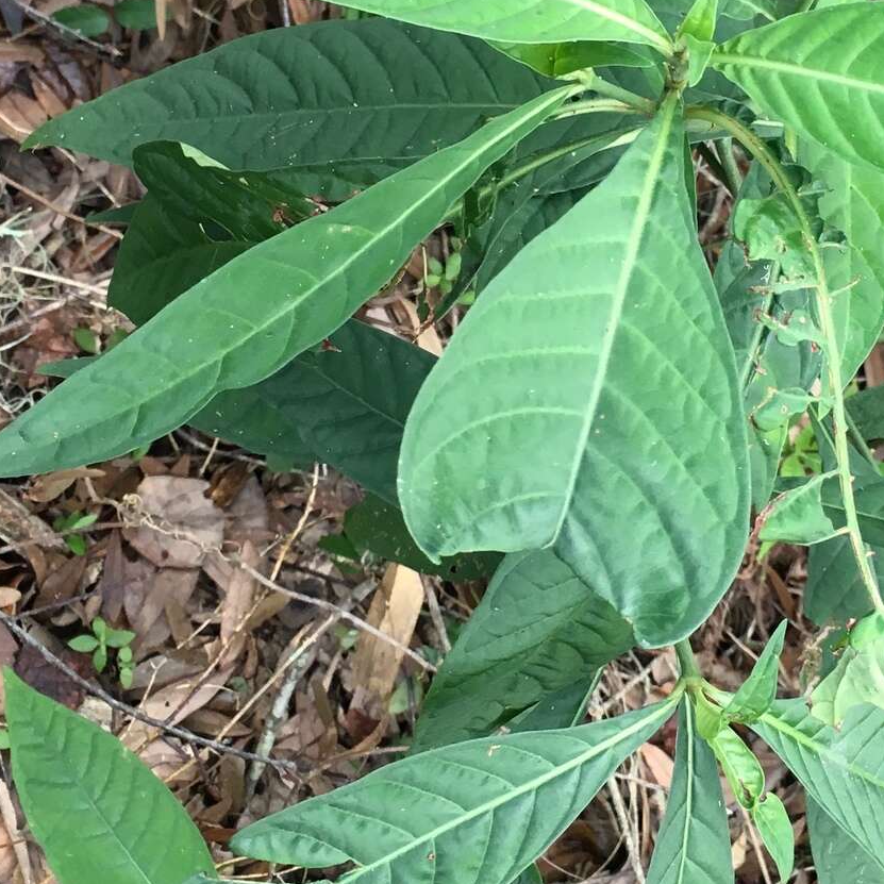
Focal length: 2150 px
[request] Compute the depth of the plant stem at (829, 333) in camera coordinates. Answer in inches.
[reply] 16.3 inches
